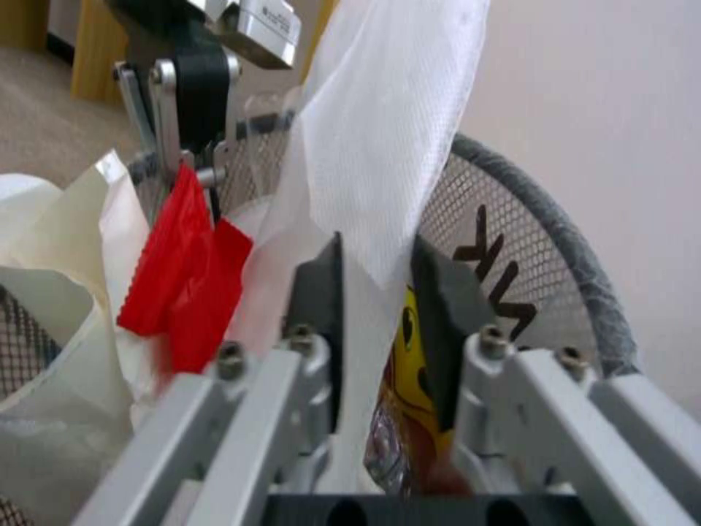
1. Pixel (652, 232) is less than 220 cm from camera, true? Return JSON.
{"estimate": true}
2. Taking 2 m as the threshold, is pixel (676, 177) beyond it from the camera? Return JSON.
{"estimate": false}
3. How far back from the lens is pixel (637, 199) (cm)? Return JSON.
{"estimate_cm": 106.5}
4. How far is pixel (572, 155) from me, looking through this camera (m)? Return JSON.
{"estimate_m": 1.073}
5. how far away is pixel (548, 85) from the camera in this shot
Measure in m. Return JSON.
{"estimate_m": 1.045}
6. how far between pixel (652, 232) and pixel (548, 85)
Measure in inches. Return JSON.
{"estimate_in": 18.4}
